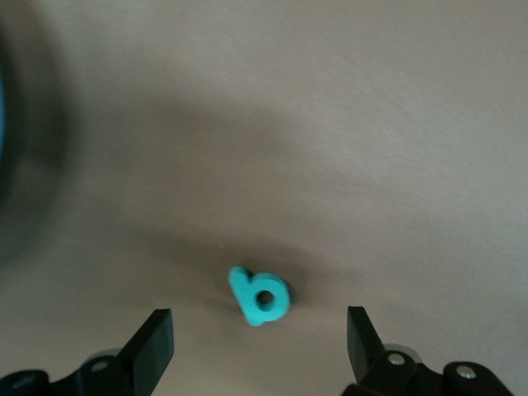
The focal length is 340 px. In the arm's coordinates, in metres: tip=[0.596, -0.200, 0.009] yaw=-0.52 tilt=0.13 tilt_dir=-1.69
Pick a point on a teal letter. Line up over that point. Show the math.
Teal letter: pixel (260, 296)
Spot straight below the gripper: (261, 305)
Error right in the picture ≈ -0.001 m
Error up in the picture ≈ 0.002 m
Picture right, in the arm's axes = (cos(yaw), sin(yaw)) = (cos(-0.52), sin(-0.52)) = (0.868, -0.497)
Picture up, in the arm's axes = (-sin(yaw), cos(yaw)) = (0.497, 0.868)
Move = error right × picture right + error up × picture up = -0.001 × (0.868, -0.497) + 0.002 × (0.497, 0.868) = (0.000, 0.002) m
Target = tip + move = (0.596, -0.200) + (0.000, 0.002) = (0.596, -0.198) m
Length of the move = √(0.000² + 0.002²) = 0.002 m
Lined up before the move (within 0.02 m)? 0.002 < 0.02, so yes
